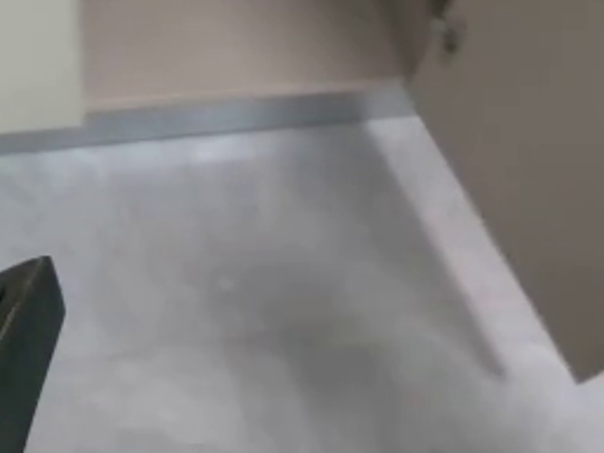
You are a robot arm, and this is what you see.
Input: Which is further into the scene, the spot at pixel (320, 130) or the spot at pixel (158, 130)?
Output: spot at pixel (320, 130)
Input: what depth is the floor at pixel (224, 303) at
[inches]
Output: 32.8
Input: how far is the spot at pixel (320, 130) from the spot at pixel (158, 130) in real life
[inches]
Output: 8.4
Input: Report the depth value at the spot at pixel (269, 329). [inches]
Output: 32.9
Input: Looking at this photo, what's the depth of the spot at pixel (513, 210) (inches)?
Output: 30.3
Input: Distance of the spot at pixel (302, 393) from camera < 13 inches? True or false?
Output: false
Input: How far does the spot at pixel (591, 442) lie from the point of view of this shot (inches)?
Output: 34.8
